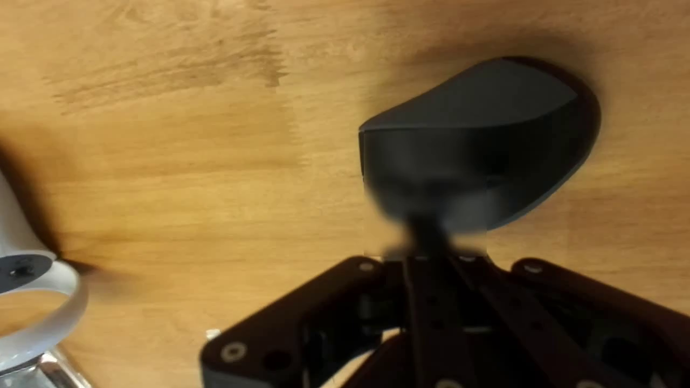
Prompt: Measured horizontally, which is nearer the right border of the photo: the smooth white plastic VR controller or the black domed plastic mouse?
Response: The black domed plastic mouse

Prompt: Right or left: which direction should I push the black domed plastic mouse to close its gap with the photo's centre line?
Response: Left

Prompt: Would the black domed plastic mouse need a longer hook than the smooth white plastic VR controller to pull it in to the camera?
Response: No

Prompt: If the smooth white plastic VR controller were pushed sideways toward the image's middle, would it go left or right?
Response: Right

